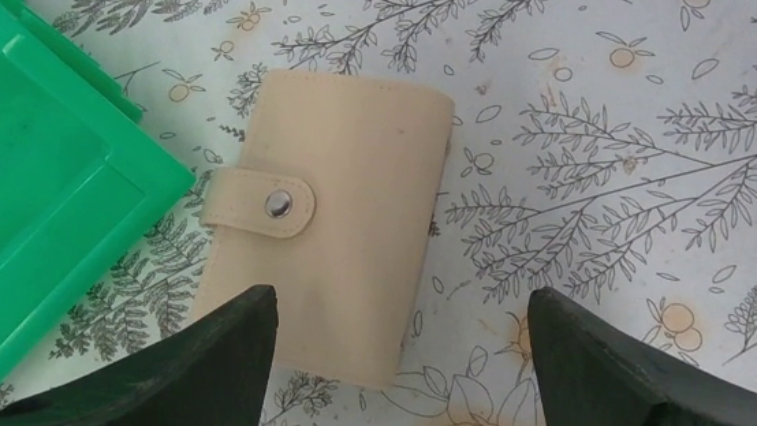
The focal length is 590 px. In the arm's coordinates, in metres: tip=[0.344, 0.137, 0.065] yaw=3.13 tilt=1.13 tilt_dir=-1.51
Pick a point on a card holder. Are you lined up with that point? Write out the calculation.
Card holder: at (332, 223)
Spot straight below the gripper: (431, 324)
Gap right in the picture ~ -0.031 m
Gap up in the picture ~ 0.033 m
Picture right, in the arm's axes = (cos(yaw), sin(yaw)) = (cos(3.13), sin(3.13)) = (-1.000, 0.012)
Picture up, in the arm's axes = (-sin(yaw), cos(yaw)) = (-0.012, -1.000)
Move = gap right * picture right + gap up * picture up = -0.031 * (-1.000, 0.012) + 0.033 * (-0.012, -1.000) = (0.031, -0.033) m
Target = tip + move = (0.344, 0.137) + (0.031, -0.033) = (0.375, 0.104) m
Distance to move = sqrt(0.031**2 + (-0.033)**2) = 0.045 m
Lined up (within 0.02 m)? 0.045 >= 0.02, so no
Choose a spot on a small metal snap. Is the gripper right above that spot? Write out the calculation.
Small metal snap: at (280, 205)
Spot straight below the gripper: (431, 324)
Gap right in the picture ~ -0.048 m
Gap up in the picture ~ 0.039 m
Picture right, in the arm's axes = (cos(yaw), sin(yaw)) = (cos(3.13), sin(3.13)) = (-1.000, 0.012)
Picture up, in the arm's axes = (-sin(yaw), cos(yaw)) = (-0.012, -1.000)
Move = gap right * picture right + gap up * picture up = -0.048 * (-1.000, 0.012) + 0.039 * (-0.012, -1.000) = (0.048, -0.040) m
Target = tip + move = (0.344, 0.137) + (0.048, -0.040) = (0.392, 0.097) m
Distance to move = sqrt(0.048**2 + (-0.040)**2) = 0.062 m
Lined up (within 0.02 m)? 0.062 >= 0.02, so no
